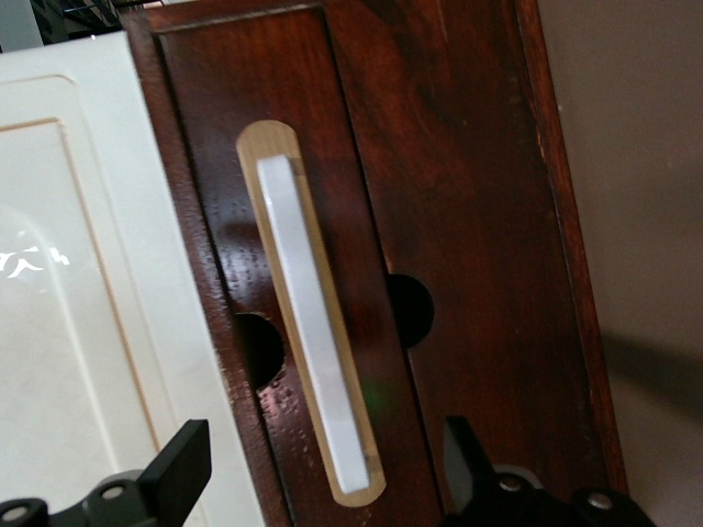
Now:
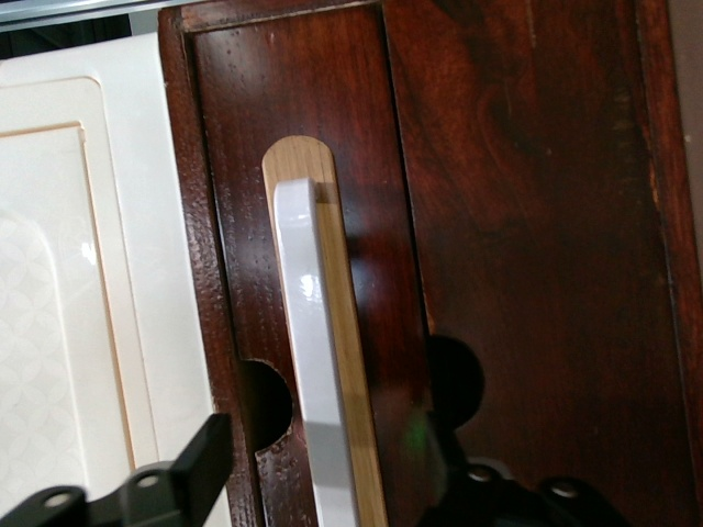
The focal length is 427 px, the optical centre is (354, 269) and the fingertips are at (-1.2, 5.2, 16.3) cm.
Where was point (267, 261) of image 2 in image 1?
[249, 228]
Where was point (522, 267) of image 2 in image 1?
[453, 213]
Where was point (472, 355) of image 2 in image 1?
[423, 286]
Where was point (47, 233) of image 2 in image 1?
[37, 221]
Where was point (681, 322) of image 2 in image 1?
[567, 244]
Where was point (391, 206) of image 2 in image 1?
[348, 174]
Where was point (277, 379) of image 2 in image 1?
[269, 326]
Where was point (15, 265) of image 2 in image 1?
[7, 254]
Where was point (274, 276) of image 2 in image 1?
[257, 240]
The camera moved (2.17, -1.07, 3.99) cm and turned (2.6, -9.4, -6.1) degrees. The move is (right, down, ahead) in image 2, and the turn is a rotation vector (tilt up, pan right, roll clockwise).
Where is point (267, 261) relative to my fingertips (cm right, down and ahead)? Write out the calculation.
Same point in image 1: (249, 228)
Lens distortion: small
With the camera's turn undone = (249, 228) rotated by (-2.6, 9.4, 6.1) degrees = (325, 241)
Parallax in x = 325 - 267 = 58 px
Pixels from centre = 325 - 354 = -29 px
Depth = (focal length * move right - pixels from centre * move ahead) / parallax = (427 * 2.17 - (-29) * 3.99) / 58 = (926.59 - (-115.71)) / 58 = 1042.3 / 58 = 18.0 cm
Right of the camera = (x - centre x) * depth / focal length = (267 - 354) * 18.0 / 427 = -3.7 cm
Down from the camera = (y - centre y) * depth / focal length = (261 - 269) * 18.0 / 427 = -0.3 cm
From the fingertips = (right, down, depth) - fingertips = (-3.7, -0.3, 18.0) - (-1.2, 5.2, 16.3) = (-2.5, -5.5, 1.7) cm
Between the fingers? no
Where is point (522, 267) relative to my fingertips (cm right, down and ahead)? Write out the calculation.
Same point in image 1: (453, 213)
Lens distortion: small
With the camera's turn undone = (453, 213) rotated by (-2.6, 9.4, 6.1) degrees = (534, 245)
Parallax in y = 245 - 267 = -22 px
Pixels from centre = 245 - 269 = -24 px
Depth = (focal length * move down - pixels from centre * move ahead) / parallax = (427 * (-1.07) - (-24) * 3.99) / (-22) = (-456.89 - (-95.76)) / (-22) = -361.13 / (-22) = 16.4 cm
Right of the camera = (x - centre x) * depth / focal length = (522 - 354) * 16.4 / 427 = 6.5 cm
Down from the camera = (y - centre y) * depth / focal length = (267 - 269) * 16.4 / 427 = -0.1 cm
From the fingertips = (right, down, depth) - fingertips = (6.5, -0.1, 16.4) - (-1.2, 5.2, 16.3) = (7.7, -5.3, 0.1) cm
Between the fingers? no
